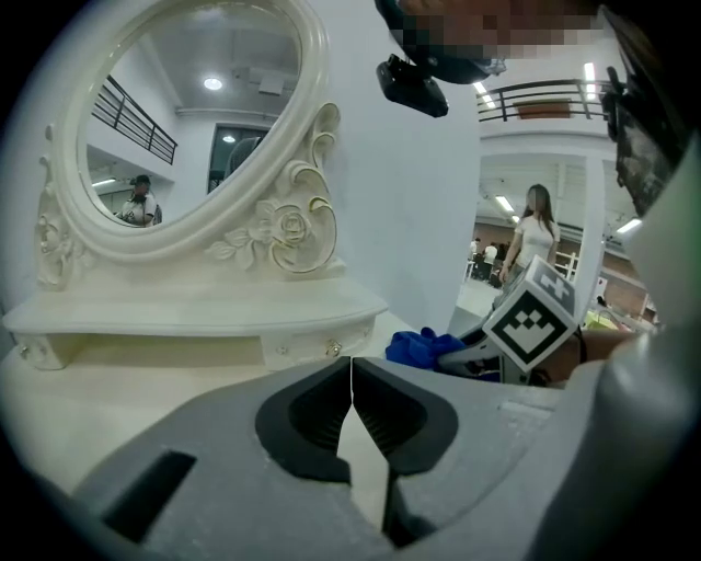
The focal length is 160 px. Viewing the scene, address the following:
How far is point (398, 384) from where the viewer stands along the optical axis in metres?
0.069

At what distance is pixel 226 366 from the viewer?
0.180 m

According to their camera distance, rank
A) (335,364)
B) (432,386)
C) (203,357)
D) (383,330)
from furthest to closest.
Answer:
(383,330), (203,357), (335,364), (432,386)

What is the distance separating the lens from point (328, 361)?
9.7 centimetres

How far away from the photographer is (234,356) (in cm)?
19.8

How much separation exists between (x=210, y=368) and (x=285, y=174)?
30.8cm

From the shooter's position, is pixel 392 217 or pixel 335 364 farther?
pixel 392 217

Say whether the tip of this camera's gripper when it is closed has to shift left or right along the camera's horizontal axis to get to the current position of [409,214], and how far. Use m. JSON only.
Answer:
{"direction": "right", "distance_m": 0.151}

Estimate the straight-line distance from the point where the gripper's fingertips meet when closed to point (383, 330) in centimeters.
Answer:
23.4

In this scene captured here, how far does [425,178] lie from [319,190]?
332 mm

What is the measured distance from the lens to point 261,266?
0.258 metres

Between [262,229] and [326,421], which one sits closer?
[326,421]

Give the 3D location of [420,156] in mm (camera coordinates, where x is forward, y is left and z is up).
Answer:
(374, -190, 334)

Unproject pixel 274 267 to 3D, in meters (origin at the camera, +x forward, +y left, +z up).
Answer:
(0.268, 0.130, 0.017)

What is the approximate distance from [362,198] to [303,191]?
138 millimetres

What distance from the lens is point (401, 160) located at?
1.157ft

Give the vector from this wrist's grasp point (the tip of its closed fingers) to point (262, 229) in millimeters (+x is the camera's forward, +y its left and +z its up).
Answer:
(132, 149, 131)

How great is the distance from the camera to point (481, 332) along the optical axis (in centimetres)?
20.5

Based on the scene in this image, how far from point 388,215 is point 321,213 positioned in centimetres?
18.5

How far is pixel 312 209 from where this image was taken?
26.8cm

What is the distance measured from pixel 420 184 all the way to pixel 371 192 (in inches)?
6.71

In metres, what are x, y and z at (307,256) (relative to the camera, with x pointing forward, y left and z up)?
(0.290, 0.077, 0.038)

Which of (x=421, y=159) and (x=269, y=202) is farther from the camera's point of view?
(x=421, y=159)

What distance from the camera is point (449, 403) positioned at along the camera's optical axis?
0.050 m

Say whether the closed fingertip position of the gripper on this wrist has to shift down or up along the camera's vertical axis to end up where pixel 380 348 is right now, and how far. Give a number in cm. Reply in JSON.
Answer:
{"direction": "down", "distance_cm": 7.0}

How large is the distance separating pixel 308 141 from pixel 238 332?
30.3 centimetres

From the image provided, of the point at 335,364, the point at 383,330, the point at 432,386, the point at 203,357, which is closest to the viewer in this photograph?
the point at 432,386
